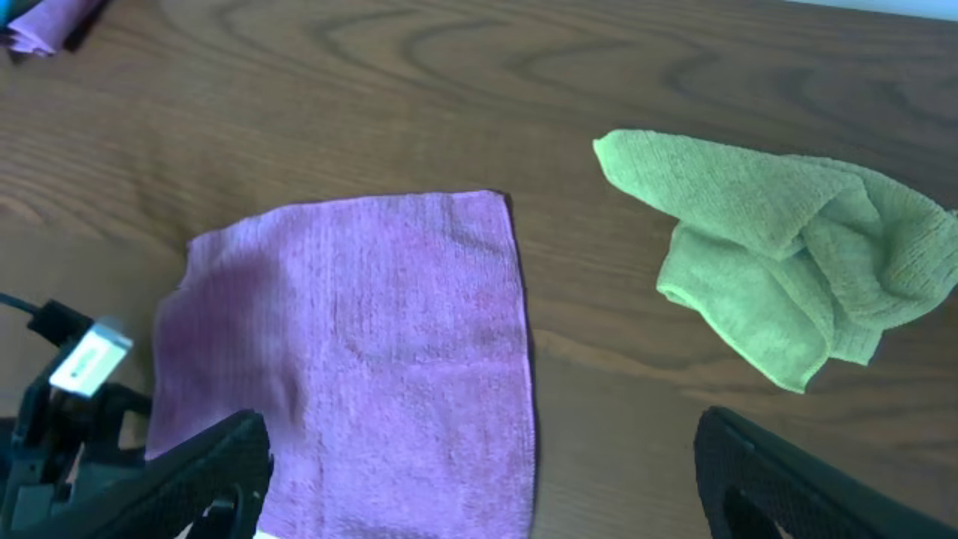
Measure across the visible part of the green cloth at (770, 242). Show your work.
True span ≈ 15.0 cm
Opposite edges: (752, 365), (784, 156)
Span in pixels = √((784 − 752)² + (365 − 156)²) = 211 px
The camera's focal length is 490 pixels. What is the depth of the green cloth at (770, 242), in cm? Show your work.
Depth = focal length × true span ÷ span in pixels = 490 × 15.0 ÷ 211 = 34.8 cm
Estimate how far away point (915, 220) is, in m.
0.332
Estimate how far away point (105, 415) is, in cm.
34.3
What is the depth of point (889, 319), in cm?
31.8
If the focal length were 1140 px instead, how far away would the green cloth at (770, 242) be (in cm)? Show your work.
Depth = focal length × true span ÷ span in pixels = 1140 × 15.0 ÷ 211 = 81.0 cm
